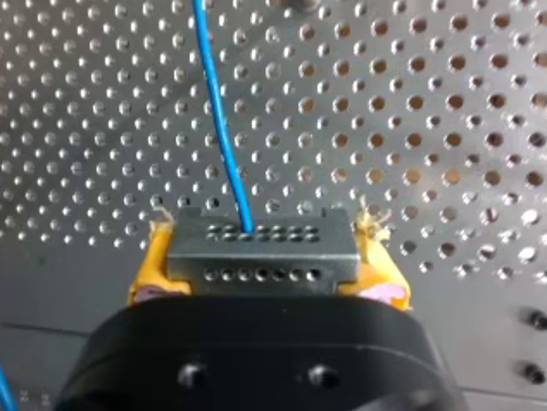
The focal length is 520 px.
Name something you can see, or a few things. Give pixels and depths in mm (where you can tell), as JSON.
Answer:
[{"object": "blue cable", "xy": [220, 120]}, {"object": "grey connector", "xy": [259, 246], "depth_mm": 115}]

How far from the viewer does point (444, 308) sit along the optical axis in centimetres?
29.1

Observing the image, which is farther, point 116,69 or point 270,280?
point 116,69

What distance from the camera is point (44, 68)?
34.7 cm

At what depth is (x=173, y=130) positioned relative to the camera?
32.6 cm

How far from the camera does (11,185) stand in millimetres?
369

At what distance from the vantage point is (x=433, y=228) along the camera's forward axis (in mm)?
288

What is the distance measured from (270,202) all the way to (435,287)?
107 millimetres

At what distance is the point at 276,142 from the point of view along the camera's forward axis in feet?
1.02

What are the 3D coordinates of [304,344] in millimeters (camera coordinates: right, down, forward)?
(5, 21, 78)

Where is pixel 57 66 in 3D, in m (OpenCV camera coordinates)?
(-0.145, -0.093, 0.347)

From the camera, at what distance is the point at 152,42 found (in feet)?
1.07

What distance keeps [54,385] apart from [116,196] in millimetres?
156

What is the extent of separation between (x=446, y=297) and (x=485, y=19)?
148 mm

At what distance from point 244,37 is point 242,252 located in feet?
0.73

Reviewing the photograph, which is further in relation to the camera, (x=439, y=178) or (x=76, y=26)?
(x=76, y=26)

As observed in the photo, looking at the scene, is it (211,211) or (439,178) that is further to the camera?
(211,211)

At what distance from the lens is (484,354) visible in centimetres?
28.8
